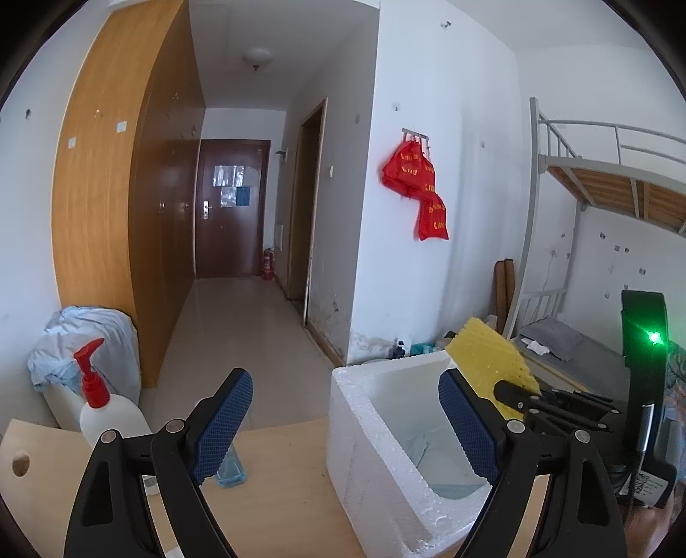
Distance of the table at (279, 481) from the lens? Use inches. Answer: 10.3in
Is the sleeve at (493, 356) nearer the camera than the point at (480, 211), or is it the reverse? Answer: The sleeve at (493, 356)
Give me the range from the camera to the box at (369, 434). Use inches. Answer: 6.6in
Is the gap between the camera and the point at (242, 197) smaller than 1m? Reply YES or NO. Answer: NO
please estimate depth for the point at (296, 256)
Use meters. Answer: 2.699m
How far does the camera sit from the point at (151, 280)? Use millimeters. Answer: 1432mm
